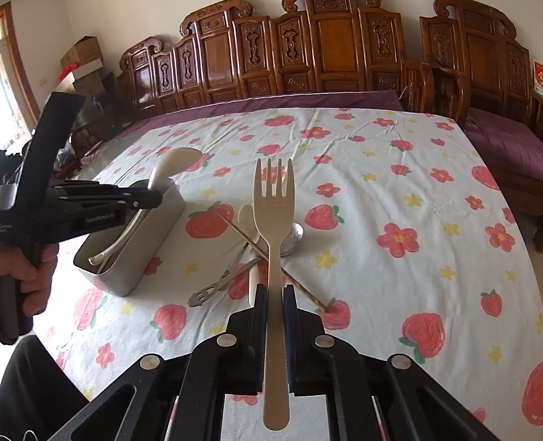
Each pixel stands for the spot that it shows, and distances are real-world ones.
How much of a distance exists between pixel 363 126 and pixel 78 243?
708mm

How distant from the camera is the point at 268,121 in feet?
2.09

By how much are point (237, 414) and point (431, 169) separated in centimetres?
46.1

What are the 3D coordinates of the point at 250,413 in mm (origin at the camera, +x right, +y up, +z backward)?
(-20, -173, -171)

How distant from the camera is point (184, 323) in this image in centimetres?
25.3

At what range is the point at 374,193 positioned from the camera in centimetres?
35.0

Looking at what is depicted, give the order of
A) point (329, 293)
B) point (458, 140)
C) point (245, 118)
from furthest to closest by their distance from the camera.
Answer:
point (245, 118), point (458, 140), point (329, 293)

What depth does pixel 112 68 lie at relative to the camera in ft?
4.97

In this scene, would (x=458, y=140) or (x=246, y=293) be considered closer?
(x=246, y=293)

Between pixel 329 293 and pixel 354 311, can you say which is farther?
pixel 329 293

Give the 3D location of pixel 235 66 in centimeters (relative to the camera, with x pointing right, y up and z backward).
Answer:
(-21.3, 91.8, -124.5)

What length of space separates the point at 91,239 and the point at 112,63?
6.978ft

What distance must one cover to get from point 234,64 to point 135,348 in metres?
1.48

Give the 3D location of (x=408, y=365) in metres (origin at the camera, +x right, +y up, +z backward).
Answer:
(0.044, -0.046, -0.060)

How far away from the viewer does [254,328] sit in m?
0.09

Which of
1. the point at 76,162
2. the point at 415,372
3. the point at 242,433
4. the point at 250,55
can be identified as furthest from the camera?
the point at 76,162

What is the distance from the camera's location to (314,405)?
16.8 centimetres

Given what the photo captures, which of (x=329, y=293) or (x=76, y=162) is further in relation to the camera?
(x=76, y=162)

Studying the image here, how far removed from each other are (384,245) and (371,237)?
20mm

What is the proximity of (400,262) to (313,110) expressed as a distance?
0.53 metres

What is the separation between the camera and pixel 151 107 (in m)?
1.59

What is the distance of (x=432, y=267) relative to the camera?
0.785 feet

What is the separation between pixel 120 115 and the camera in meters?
1.69
